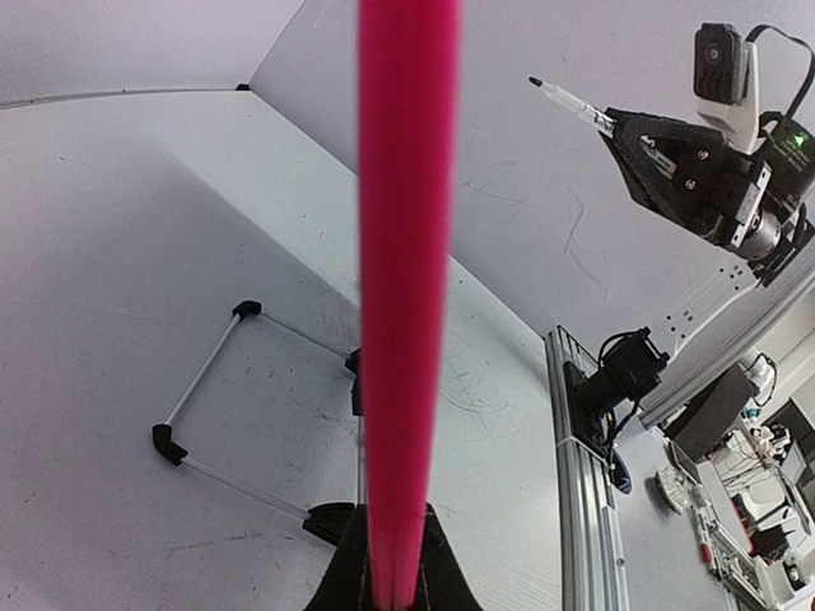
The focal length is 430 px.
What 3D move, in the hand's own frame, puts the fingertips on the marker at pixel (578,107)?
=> Shift 10.0 cm to the right, 9.2 cm up and 17.2 cm forward.
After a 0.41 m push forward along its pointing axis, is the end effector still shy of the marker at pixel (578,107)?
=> no
